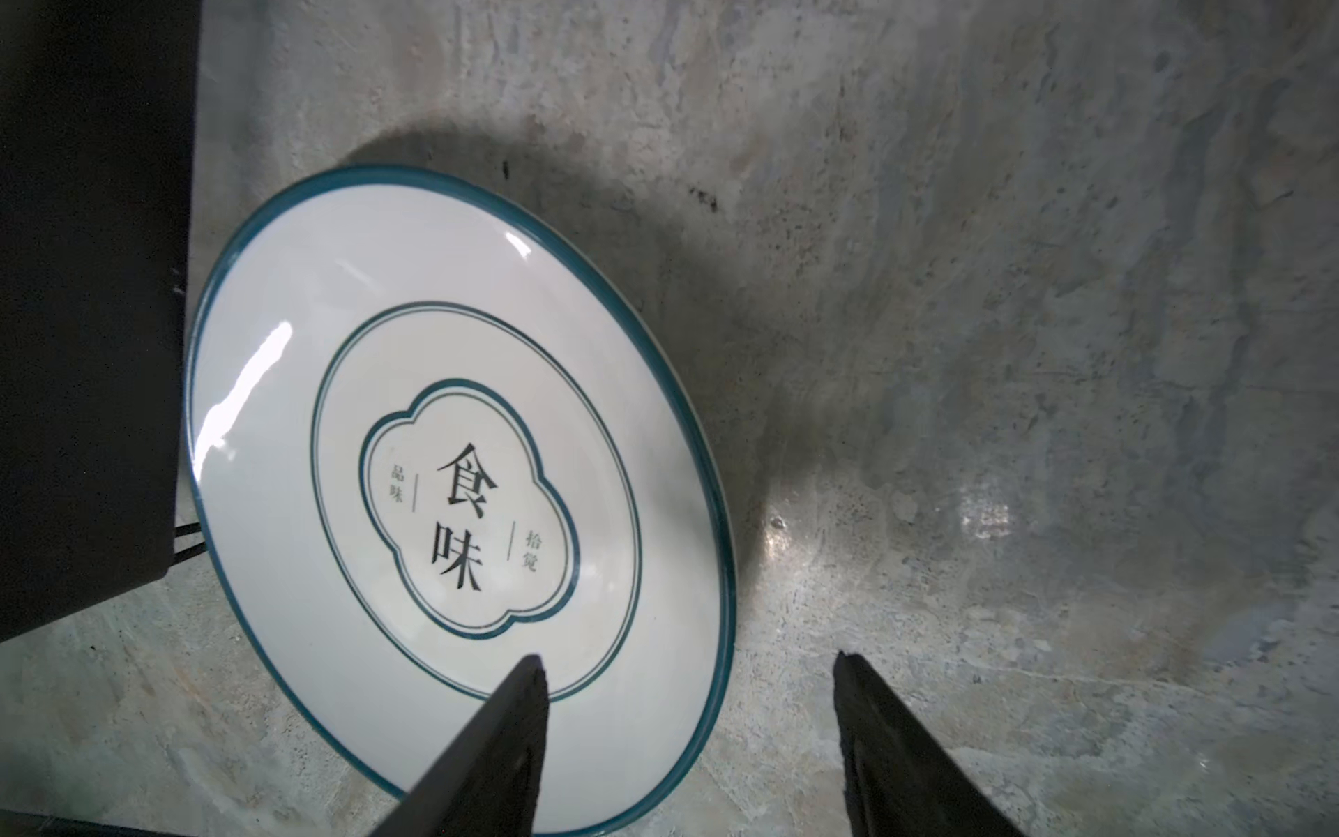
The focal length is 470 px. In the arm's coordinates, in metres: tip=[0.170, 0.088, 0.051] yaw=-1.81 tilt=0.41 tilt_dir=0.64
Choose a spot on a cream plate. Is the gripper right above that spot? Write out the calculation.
Cream plate: at (457, 486)
Going straight down, the gripper lands at: (715, 604)
Gap right in the picture ~ -0.091 m
Gap up in the picture ~ 0.015 m
Picture right, in the arm's axes = (cos(yaw), sin(yaw)) = (cos(-1.81), sin(-1.81)) = (-0.237, -0.972)
Picture up, in the arm's axes = (-sin(yaw), cos(yaw)) = (0.972, -0.237)
Move = gap right * picture right + gap up * picture up = -0.091 * (-0.237, -0.972) + 0.015 * (0.972, -0.237) = (0.036, 0.085) m
Goal = tip + move = (0.170, 0.088) + (0.036, 0.085) = (0.206, 0.173) m
Distance to move = sqrt(0.036**2 + 0.085**2) = 0.092 m
Lined up (within 0.02 m)? 0.092 >= 0.02, so no
